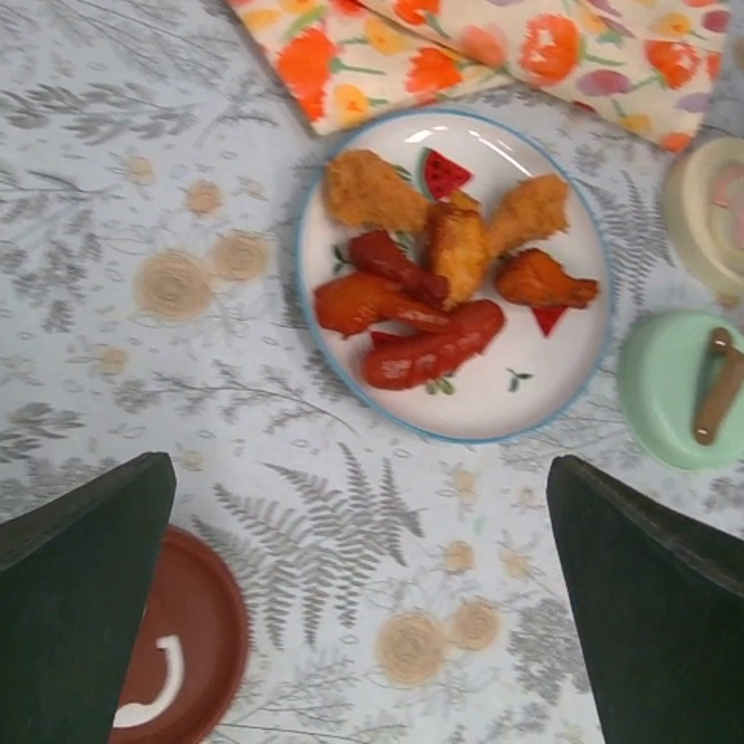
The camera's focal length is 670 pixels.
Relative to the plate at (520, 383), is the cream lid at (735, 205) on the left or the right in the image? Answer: right
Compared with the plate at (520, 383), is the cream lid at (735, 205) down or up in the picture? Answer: up
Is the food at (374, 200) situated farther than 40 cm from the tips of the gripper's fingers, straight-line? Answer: no
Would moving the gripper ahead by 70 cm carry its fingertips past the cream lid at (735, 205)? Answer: yes
